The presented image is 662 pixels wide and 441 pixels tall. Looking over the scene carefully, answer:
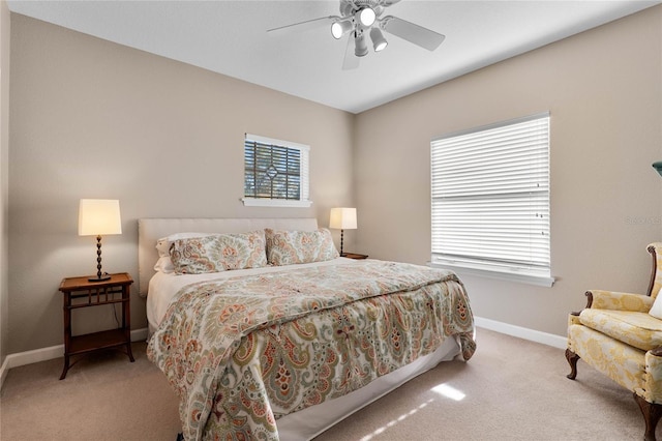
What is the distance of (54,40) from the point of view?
272 centimetres

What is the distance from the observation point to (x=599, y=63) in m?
2.70

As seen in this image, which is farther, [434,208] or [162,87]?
[434,208]

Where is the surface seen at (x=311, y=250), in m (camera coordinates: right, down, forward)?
(-0.21, 0.32, 3.45)

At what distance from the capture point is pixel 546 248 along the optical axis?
9.89 feet

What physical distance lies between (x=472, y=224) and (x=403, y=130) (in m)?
1.56

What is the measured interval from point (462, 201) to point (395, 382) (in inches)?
90.5

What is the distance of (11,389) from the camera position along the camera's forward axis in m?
2.20

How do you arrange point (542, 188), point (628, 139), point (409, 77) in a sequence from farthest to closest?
point (409, 77)
point (542, 188)
point (628, 139)

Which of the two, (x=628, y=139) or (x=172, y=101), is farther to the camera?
(x=172, y=101)

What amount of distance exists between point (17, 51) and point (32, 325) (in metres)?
2.27

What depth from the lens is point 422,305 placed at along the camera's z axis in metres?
2.25

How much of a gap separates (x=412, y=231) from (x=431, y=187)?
0.63m

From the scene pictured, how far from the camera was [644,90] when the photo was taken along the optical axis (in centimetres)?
249

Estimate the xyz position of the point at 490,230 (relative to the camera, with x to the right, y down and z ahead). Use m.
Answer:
(1.74, 0.11, 3.43)

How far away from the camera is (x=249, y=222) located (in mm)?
3744

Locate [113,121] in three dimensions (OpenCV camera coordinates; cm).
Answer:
(-206, -93, 298)

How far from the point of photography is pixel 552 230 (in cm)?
296

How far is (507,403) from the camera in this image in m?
2.04

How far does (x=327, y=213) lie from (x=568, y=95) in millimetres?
3032

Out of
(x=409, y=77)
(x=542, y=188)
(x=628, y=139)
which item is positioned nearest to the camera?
(x=628, y=139)

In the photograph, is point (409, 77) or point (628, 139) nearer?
point (628, 139)

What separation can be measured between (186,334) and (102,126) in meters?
2.35
